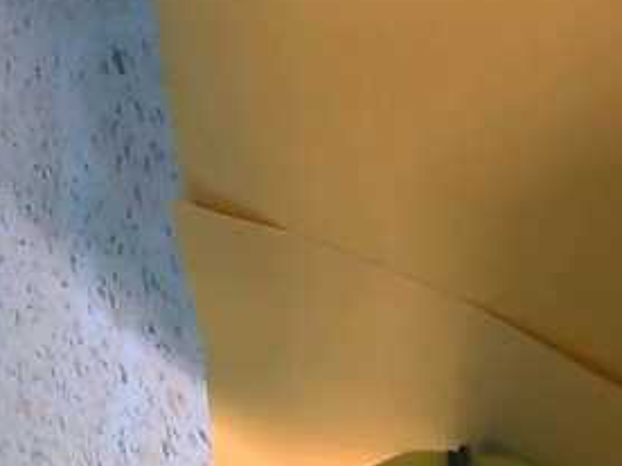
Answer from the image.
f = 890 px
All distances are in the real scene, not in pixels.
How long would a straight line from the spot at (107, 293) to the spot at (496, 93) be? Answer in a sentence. The vector from the spot at (107, 293) to the spot at (496, 93) has a length of 11.2 cm.
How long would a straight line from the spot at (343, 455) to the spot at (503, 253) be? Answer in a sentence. The vector from the spot at (343, 455) to the spot at (503, 253) has a length of 4.3 cm.
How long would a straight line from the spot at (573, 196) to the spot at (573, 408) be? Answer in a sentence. The vector from the spot at (573, 196) to the spot at (573, 408) has a length of 2.0 cm.
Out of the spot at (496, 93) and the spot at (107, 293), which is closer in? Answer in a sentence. Measured from the camera, the closer of the spot at (496, 93) and the spot at (107, 293) is the spot at (496, 93).
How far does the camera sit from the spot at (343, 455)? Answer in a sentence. The spot at (343, 455) appears at a camera distance of 11.5 cm.
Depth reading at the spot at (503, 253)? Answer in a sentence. The distance between the lens and the spot at (503, 253) is 8.3 cm.
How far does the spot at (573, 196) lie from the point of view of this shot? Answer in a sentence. The spot at (573, 196) appears at a camera distance of 7.4 cm.
